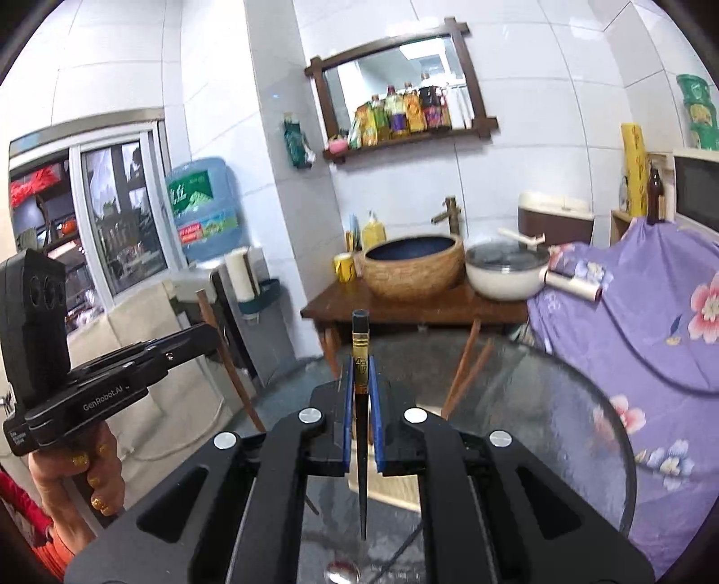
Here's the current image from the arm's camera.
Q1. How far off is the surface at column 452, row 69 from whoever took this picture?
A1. 838 millimetres

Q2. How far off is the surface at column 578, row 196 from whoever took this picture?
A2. 835 millimetres

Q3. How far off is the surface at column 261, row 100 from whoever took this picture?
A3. 819 millimetres

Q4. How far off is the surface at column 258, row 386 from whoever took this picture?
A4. 1047 millimetres

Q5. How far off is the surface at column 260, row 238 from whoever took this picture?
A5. 1069 millimetres

